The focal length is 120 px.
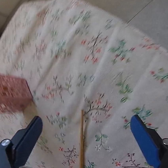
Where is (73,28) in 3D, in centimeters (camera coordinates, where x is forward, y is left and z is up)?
(23.1, 2.2, 11.4)

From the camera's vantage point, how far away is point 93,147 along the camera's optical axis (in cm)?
19.1

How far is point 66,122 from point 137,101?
0.134m

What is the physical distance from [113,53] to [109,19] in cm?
7.1

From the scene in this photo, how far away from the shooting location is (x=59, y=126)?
0.228 metres

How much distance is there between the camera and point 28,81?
0.948 feet

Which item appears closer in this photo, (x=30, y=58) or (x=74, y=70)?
(x=74, y=70)

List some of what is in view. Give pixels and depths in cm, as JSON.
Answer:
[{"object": "floral cloth", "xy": [108, 57], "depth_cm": 19.2}, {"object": "wooden chopstick", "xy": [81, 153], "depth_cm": 19.8}]

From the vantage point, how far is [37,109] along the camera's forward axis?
261 millimetres

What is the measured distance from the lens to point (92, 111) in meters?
0.200

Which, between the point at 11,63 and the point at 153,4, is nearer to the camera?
the point at 11,63

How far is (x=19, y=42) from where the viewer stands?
317mm

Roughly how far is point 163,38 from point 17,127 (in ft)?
1.921

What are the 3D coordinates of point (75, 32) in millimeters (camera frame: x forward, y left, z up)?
(228, 18, 103)

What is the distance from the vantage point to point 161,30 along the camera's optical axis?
14.67 inches

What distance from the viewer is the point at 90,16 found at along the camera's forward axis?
215 millimetres

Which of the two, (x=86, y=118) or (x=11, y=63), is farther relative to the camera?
(x=11, y=63)

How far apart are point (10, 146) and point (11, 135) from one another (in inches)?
13.48
